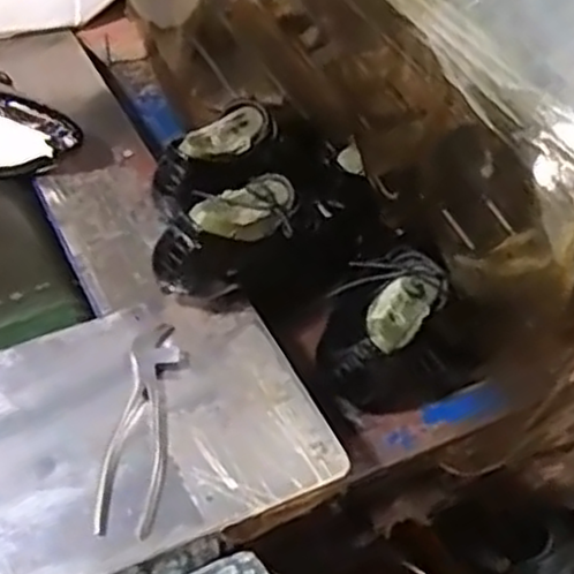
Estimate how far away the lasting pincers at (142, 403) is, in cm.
69.3
